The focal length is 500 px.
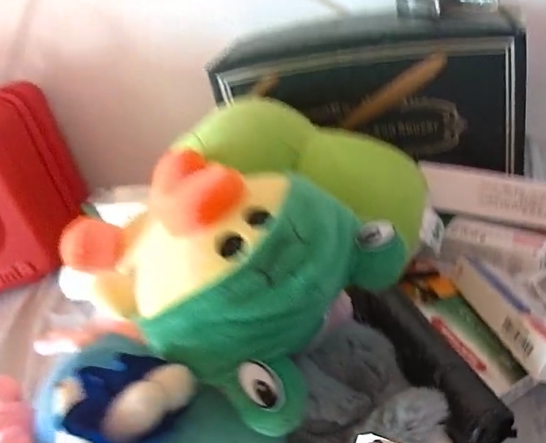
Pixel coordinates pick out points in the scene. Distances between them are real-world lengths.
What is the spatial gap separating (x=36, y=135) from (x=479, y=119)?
476 millimetres

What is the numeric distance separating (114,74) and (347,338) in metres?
0.47

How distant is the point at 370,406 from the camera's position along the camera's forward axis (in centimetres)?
25.1

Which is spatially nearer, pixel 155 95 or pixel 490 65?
pixel 490 65

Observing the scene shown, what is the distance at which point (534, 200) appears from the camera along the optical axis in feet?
1.30

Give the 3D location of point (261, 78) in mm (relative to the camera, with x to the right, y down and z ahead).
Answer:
(-15, -129, 441)

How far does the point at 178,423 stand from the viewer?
0.22 metres

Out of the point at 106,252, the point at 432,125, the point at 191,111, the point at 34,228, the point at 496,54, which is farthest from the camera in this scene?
the point at 191,111

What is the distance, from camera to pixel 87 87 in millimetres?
602

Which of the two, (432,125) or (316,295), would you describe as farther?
(432,125)

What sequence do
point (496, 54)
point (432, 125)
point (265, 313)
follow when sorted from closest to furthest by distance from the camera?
point (265, 313) < point (496, 54) < point (432, 125)

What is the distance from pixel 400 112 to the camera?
1.411 feet

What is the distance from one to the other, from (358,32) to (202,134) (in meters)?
0.17

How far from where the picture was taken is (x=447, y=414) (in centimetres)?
23.0

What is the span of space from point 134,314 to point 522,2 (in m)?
0.49

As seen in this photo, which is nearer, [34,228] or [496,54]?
[496,54]

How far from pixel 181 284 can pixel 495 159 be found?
0.33 metres

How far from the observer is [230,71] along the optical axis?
1.466 feet

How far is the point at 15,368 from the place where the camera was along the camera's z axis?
1.547ft

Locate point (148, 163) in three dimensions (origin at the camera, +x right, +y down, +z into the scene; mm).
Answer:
(-166, -81, 652)

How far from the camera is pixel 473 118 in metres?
0.42

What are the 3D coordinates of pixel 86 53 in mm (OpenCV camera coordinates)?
(-240, -219, 577)

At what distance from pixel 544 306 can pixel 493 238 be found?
0.10 m
